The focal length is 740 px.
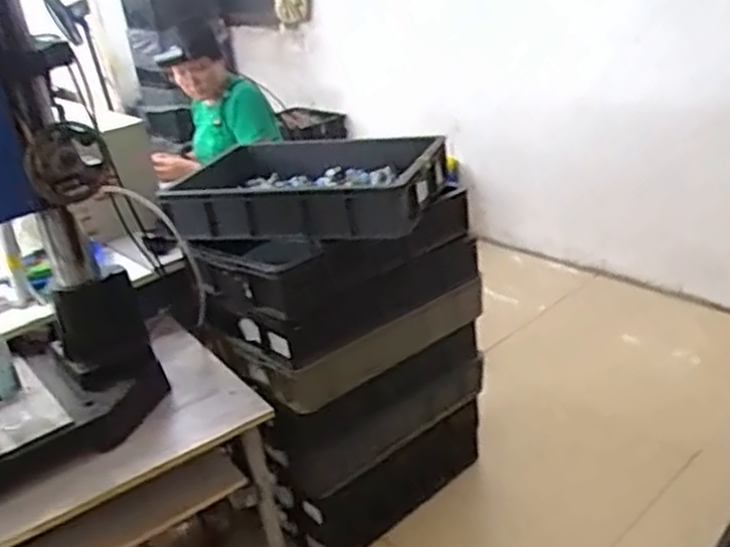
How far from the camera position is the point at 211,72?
1.961m

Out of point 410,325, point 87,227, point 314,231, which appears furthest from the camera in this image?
point 410,325

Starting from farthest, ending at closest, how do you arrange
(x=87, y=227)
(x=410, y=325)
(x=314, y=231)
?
1. (x=410, y=325)
2. (x=314, y=231)
3. (x=87, y=227)

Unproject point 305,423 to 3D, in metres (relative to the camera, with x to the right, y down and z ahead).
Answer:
(-0.135, 0.340, 1.681)

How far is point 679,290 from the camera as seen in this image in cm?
263.6

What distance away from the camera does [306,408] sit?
1.514 meters

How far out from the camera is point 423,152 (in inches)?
61.22

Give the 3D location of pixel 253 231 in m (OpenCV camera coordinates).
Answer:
(-0.229, -0.086, 1.529)

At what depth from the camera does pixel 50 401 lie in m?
1.315

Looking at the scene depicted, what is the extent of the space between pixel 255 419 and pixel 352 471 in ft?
1.449

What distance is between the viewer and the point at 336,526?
1.760m

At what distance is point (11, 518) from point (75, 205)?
51.2 centimetres

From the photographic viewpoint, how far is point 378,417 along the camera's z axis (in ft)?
5.595

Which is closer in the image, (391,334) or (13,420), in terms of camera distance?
(13,420)

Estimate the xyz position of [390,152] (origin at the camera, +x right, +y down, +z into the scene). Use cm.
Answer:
(5.9, -27.7, 169.8)

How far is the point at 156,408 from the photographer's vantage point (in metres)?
1.381

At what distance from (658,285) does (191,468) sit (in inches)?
77.31

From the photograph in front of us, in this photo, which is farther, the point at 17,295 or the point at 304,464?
the point at 304,464

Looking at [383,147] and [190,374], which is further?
[383,147]

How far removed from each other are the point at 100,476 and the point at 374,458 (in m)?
0.670

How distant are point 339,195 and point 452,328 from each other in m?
0.501

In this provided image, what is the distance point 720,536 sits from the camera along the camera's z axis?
1550 millimetres

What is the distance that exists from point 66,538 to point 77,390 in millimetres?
253
